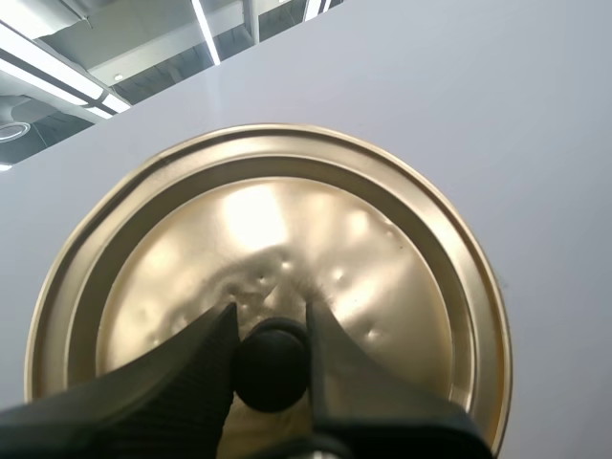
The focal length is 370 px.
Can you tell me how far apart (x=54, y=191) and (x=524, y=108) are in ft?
1.123

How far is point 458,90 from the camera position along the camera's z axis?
0.282 metres

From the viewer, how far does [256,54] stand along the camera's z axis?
0.918 feet

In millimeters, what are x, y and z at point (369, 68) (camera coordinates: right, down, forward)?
(43, -122, 282)

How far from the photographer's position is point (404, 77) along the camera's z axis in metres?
0.282

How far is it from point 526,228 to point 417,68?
0.143m

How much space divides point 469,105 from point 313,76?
0.119m

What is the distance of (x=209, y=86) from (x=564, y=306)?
0.291 m

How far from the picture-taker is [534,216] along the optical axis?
0.856 ft

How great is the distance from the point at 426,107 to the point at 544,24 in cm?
12.8

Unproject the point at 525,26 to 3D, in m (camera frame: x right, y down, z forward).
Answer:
(0.171, -0.163, 0.296)

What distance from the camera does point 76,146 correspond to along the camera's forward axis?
256mm

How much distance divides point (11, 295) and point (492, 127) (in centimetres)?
34.8

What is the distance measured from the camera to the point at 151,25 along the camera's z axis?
416 millimetres

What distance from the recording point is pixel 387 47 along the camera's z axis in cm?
28.7

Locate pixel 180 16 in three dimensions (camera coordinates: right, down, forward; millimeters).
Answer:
(-147, -235, 408)

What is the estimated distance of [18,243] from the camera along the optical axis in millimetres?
240

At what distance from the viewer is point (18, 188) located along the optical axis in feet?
0.812
